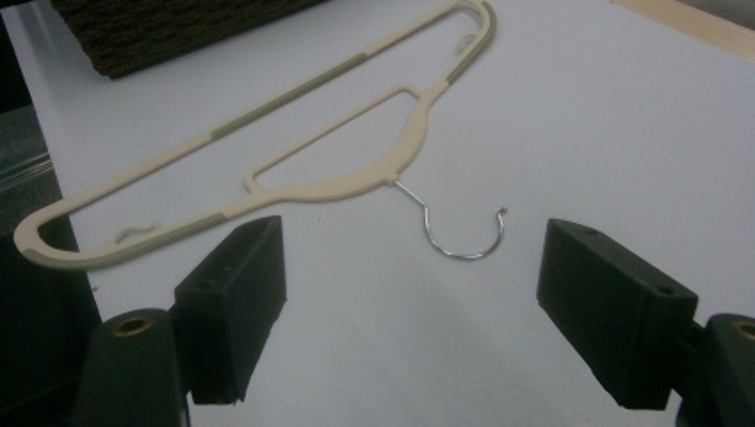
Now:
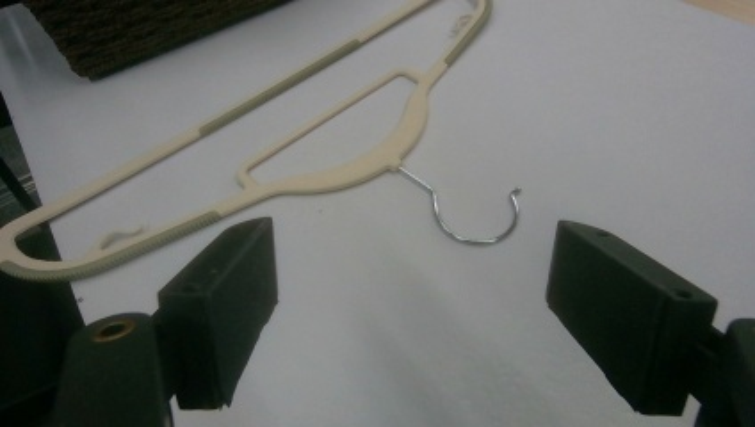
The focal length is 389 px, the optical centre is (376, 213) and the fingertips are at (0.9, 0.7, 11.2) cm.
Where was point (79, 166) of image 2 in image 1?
[97, 162]
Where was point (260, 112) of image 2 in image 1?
[269, 120]
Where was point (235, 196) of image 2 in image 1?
[241, 200]
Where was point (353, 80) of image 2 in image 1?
[358, 93]
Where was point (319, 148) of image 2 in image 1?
[322, 158]
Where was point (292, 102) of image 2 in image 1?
[300, 111]
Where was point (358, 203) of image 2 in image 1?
[355, 213]
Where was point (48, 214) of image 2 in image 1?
[68, 207]
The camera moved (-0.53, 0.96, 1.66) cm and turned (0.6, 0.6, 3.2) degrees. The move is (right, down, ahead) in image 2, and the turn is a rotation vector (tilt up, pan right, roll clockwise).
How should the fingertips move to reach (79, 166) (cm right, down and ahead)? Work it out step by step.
Match in image 1: (97, 162)
Lens distortion: small
With the camera's turn undone = (97, 162) rotated by (-0.6, -0.6, -3.2) degrees = (89, 182)
Shift in y = 182 - 166 = 16 px
Pixels from centre = 182 - 213 = -31 px
Depth = (focal length * move down - pixels from centre * move ahead) / shift = (389 * 0.96 - (-31) * 1.66) / 16 = (373.44 - (-51.46)) / 16 = 424.9 / 16 = 26.6 cm
Right of the camera ≈ -20.6 cm
Down from the camera ≈ -3.2 cm
Offset = (right, down, depth) - fingertips = (-20.6, -3.2, 26.6) - (0.9, 0.7, 11.2) = (-21.5, -3.9, 15.4) cm
Would closing now pinch that exact spot? no
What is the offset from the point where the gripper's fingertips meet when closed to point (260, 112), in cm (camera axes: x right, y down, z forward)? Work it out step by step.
Match in image 1: (269, 120)
Lens distortion: small
With the camera's turn undone = (269, 120) rotated by (-0.6, -0.6, -3.2) degrees = (260, 130)
Shift in y = 130 - 112 = 18 px
Pixels from centre = 130 - 213 = -83 px
Depth = (focal length * move down - pixels from centre * move ahead) / shift = (389 * 0.96 - (-83) * 1.66) / 18 = (373.44 - (-137.78)) / 18 = 511.22 / 18 = 28.4 cm
Right of the camera = (x - centre x) * depth / focal length = (260 - 376) * 28.4 / 389 = -8.5 cm
Down from the camera = (y - centre y) * depth / focal length = (112 - 213) * 28.4 / 389 = -7.4 cm
Offset = (right, down, depth) - fingertips = (-8.5, -7.4, 28.4) - (0.9, 0.7, 11.2) = (-9.4, -8.1, 17.2) cm
Would closing now pinch that exact spot? no
